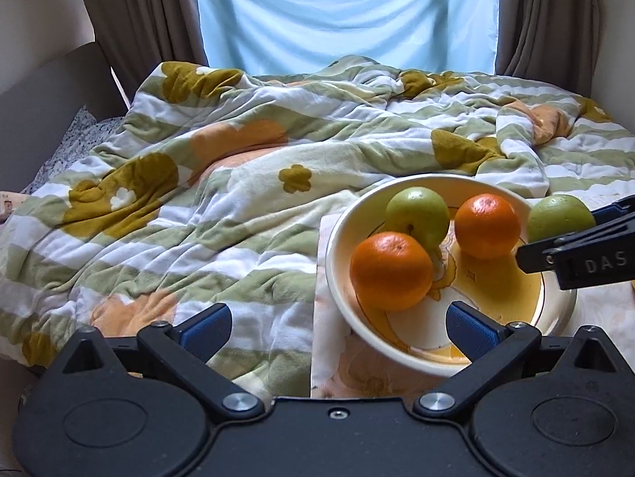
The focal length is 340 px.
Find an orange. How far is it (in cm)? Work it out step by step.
Location: (392, 269)
Edge pixels: (349, 271), (432, 271)
Span in the image = 432 − 349 = 83 px
Real span ≈ 5.5 cm
Depth = focal length × real span ÷ span in the image = 340 × 5.5 ÷ 83 = 22.5 cm
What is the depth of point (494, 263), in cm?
25.2
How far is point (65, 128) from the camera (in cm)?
81.6
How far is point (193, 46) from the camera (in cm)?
107.6
